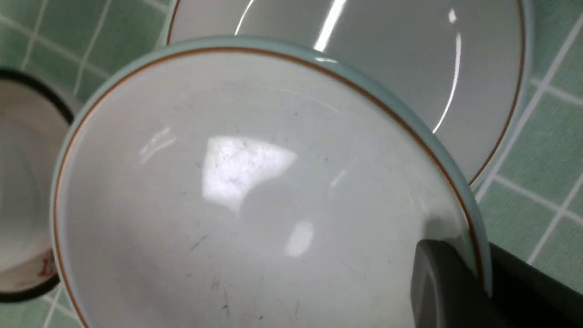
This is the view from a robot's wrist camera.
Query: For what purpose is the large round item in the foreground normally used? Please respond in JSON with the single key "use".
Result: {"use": "serving or holding food"}
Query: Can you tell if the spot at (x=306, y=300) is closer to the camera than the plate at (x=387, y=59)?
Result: yes
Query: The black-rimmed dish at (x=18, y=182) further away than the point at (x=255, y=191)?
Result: yes
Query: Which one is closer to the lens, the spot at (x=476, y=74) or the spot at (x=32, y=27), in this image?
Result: the spot at (x=476, y=74)
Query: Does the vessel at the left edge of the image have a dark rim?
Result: Yes, it does.
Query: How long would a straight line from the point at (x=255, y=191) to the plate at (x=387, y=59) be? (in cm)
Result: approx. 11.1 cm
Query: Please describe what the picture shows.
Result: The picture shows two white, glossy dishes with thin brown lines near their rims, beside a dark-rimmed white vessel on a green surface patterned with pale lines, with a black gripper part visible at the lower right.
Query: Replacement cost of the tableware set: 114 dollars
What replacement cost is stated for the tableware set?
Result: 114 dollars
